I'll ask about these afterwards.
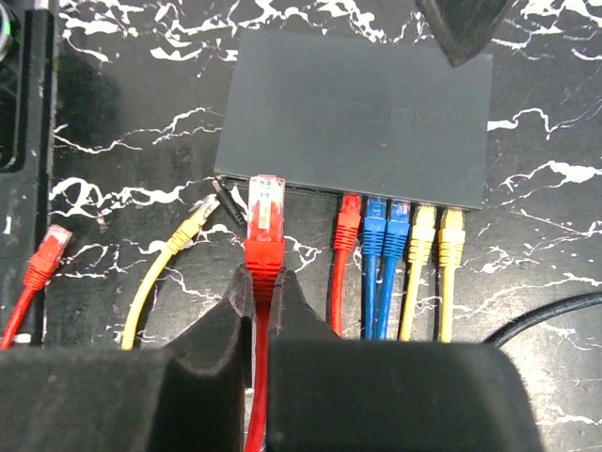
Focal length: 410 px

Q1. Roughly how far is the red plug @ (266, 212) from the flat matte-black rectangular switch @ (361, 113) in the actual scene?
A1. 136 millimeters

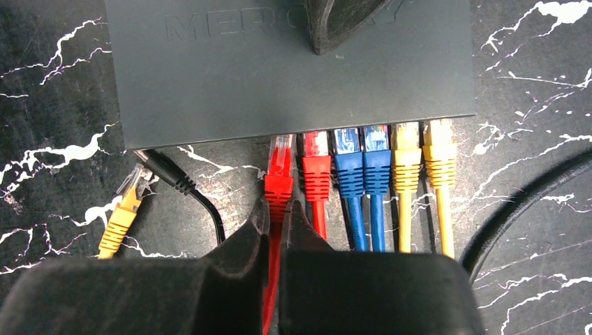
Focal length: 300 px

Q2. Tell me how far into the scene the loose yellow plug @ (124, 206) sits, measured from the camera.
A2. 152 millimeters

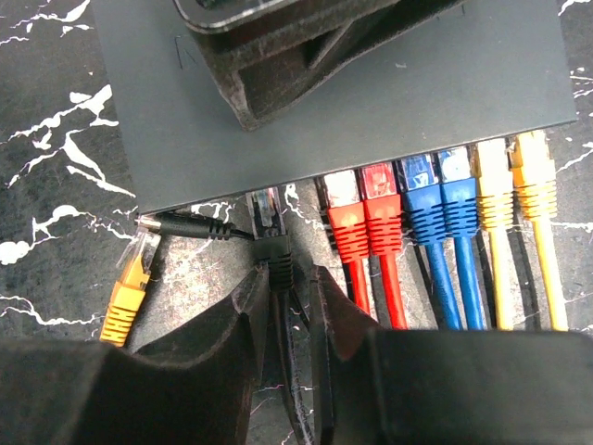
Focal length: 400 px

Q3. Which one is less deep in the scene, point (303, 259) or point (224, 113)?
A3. Point (224, 113)

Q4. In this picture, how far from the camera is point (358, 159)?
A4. 138 millimeters

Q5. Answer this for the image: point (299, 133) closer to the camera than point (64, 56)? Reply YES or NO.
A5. YES

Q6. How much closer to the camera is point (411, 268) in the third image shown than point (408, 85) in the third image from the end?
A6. 85 millimeters

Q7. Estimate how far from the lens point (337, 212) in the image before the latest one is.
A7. 163 millimeters

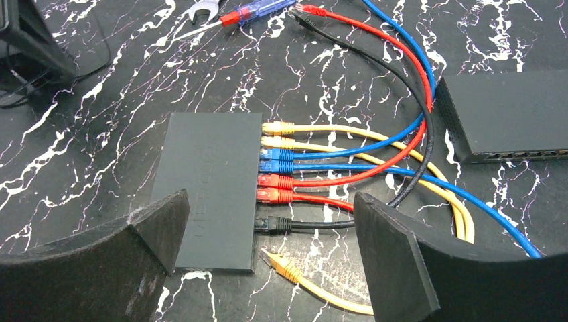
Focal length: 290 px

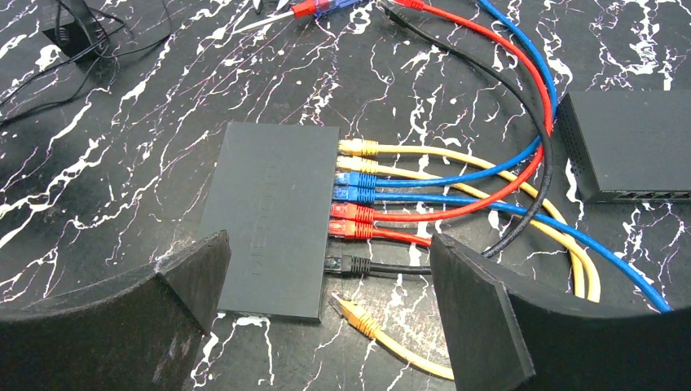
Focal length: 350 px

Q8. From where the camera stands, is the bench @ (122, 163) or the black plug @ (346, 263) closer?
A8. The black plug

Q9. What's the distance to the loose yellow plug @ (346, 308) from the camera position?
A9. 253 millimeters

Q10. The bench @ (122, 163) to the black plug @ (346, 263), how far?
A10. 231 millimeters

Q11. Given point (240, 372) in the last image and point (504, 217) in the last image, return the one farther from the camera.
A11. Point (504, 217) in the last image

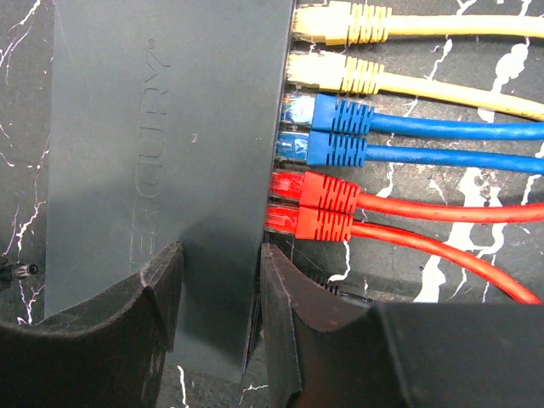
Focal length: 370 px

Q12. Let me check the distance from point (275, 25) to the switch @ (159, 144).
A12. 62 millimeters

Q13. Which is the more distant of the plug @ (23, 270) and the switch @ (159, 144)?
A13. The plug

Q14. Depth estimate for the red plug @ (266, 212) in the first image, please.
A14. 138 millimeters

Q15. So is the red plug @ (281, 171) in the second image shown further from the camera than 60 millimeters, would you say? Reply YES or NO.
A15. YES

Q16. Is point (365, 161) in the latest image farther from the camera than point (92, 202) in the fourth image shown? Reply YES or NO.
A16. NO

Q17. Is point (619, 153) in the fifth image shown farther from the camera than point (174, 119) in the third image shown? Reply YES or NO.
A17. YES

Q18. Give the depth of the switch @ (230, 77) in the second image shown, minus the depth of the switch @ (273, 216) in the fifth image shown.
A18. -141 millimeters

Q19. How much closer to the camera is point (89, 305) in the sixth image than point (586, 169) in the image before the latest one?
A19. 209 millimeters

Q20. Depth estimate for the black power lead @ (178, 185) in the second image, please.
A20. 154 millimeters

